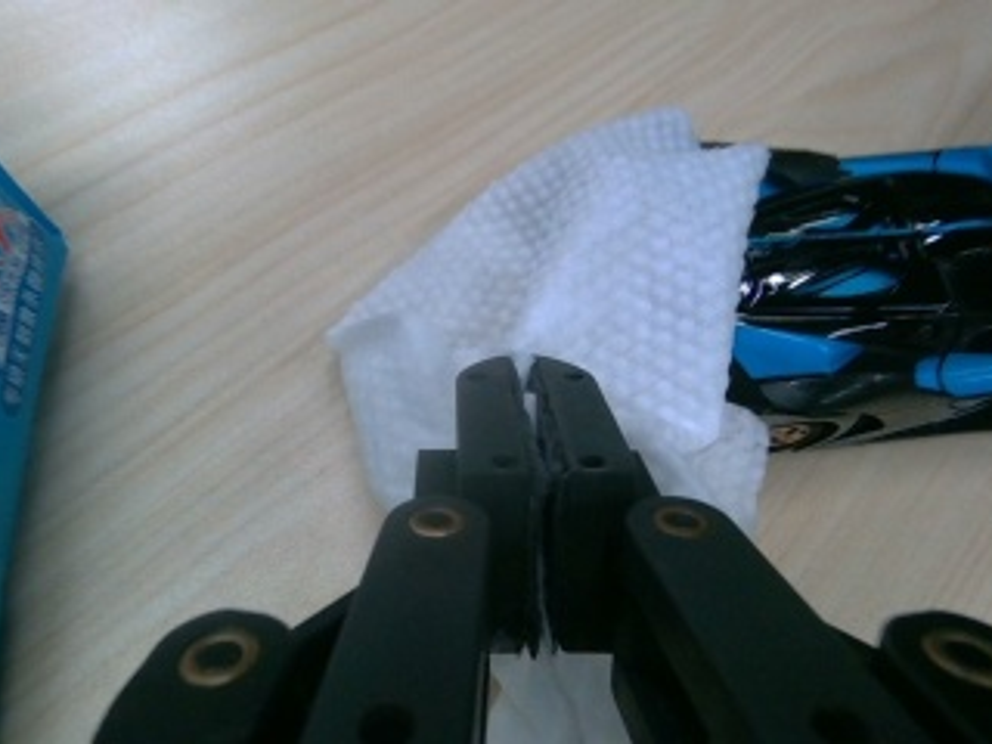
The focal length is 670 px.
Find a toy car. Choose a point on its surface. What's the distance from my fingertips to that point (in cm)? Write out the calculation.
Where the fingertips would meet: pixel (517, 410), depth ≈ 11.2 cm
Toy car: pixel (922, 327), depth ≈ 12.9 cm
Forward = object depth − fingertip depth = 12.9 − 11.2 = 1.7 cm
Right of the fingertips ≈ 8.1 cm
Down from the fingertips ≈ -1.5 cm
Straight-line distance = √(forward² + right² + down²) = √(1.7² + 8.1² + (-1.5)²) = 8.4 cm
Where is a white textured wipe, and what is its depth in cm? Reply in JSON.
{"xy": [581, 271], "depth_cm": 10.4}
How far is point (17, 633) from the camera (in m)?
0.115
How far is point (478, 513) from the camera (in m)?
0.068
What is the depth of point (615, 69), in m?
0.195
